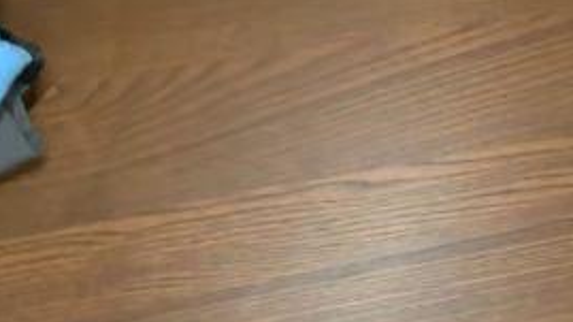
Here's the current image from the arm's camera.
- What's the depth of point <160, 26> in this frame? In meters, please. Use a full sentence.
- Along the camera's viewing axis, point <160, 26> is 0.613 metres out.
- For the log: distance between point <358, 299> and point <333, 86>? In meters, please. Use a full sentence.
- The vector from point <358, 299> to point <333, 86> has a length of 0.181 metres.
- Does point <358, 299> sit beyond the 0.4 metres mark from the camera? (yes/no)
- Yes
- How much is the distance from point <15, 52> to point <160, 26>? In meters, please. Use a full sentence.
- Measured in 3D, the distance from point <15, 52> to point <160, 26> is 0.129 metres.
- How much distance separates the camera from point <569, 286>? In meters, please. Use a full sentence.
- In this image, the depth of point <569, 286> is roughly 0.538 metres.
